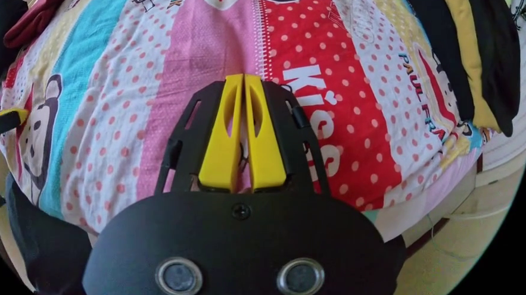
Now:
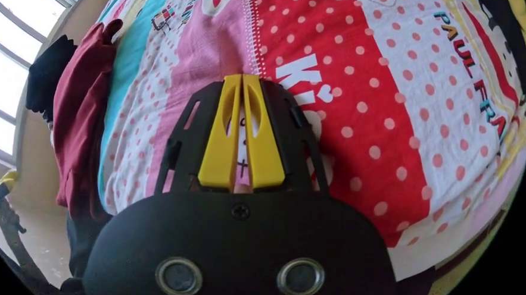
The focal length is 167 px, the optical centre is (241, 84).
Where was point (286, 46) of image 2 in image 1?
[295, 54]
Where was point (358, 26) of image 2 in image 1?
[349, 51]
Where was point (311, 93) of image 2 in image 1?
[319, 96]
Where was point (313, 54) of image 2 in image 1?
[317, 65]
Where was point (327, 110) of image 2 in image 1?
[334, 110]
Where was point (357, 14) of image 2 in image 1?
[349, 43]
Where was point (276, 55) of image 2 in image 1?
[284, 59]
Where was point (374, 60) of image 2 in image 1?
[361, 78]
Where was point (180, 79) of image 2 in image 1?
[175, 66]
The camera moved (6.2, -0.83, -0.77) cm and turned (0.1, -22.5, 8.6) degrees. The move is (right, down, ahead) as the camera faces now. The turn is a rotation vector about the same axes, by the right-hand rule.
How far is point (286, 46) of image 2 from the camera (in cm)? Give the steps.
In image 1: (295, 54)
Lens distortion: small
Without the rotation = (295, 54) rotated by (-0.1, 22.5, -8.6) degrees = (376, 32)
Disparity in x = 376 - 286 = 90 px
Pixels from centre = 376 - 241 = 135 px
Depth = (focal length * move right - pixels from centre * move ahead) / disparity = (167 * 6.2 - 135 * (-0.77)) / 90 = (1035.4 - (-103.95)) / 90 = 1139.35 / 90 = 12.7 cm
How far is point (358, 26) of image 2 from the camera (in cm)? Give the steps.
In image 1: (349, 51)
Lens distortion: too large to triangulate
Estimated depth ≈ 10.1 cm
